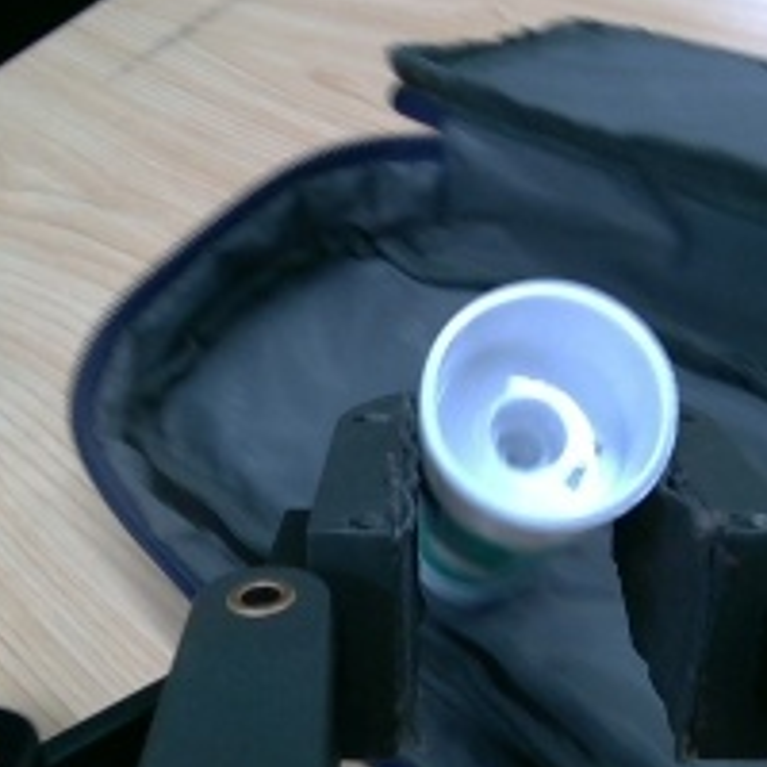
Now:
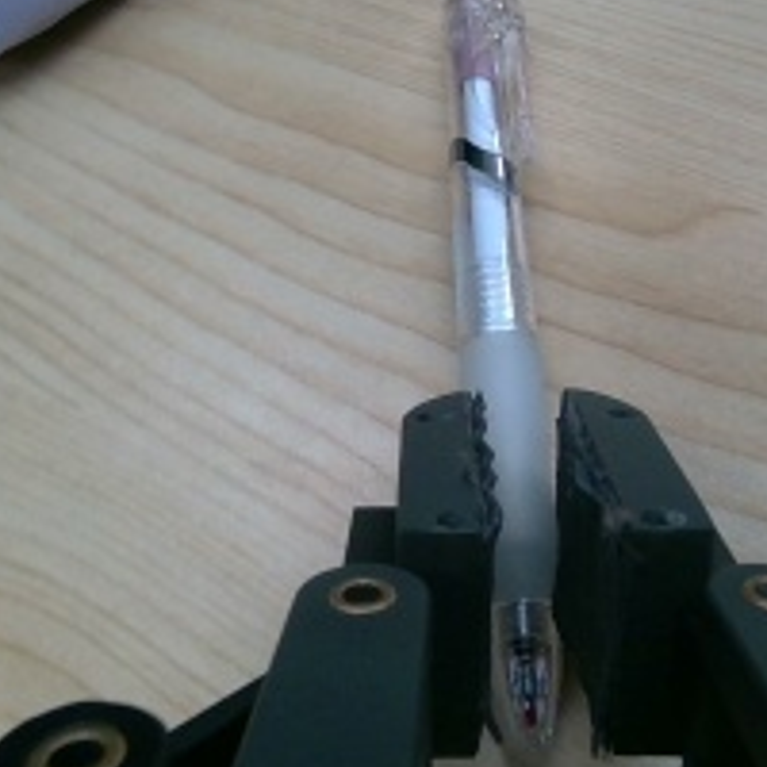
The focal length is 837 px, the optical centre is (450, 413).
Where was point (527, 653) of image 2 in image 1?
moved
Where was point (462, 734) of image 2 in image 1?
on the gripper
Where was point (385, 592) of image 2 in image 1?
on the gripper
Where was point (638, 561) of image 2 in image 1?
on the gripper
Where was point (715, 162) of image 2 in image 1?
out of view
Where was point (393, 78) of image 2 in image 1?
out of view
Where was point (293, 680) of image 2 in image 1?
on the gripper
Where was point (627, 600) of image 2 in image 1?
on the gripper
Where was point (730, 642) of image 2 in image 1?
on the gripper
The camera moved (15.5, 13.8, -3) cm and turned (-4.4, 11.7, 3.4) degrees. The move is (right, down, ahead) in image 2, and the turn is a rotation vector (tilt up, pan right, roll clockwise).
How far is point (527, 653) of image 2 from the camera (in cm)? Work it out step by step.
Match in image 1: it moved, so can't triangulate
Depth ≈ 8.3 cm
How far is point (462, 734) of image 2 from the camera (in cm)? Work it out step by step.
Match in image 1: it moves with the camera, so can't triangulate
Depth ≈ 7.6 cm
